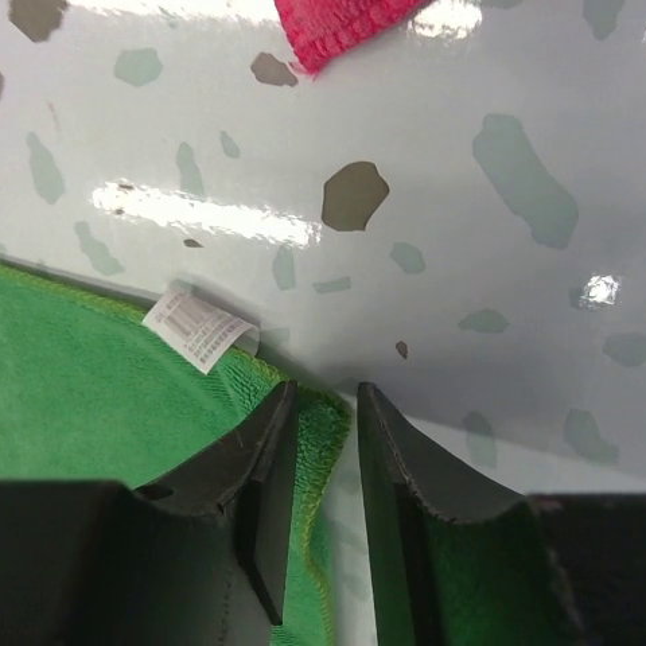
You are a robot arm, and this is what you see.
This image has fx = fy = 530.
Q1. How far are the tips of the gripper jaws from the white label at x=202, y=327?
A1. 40 mm

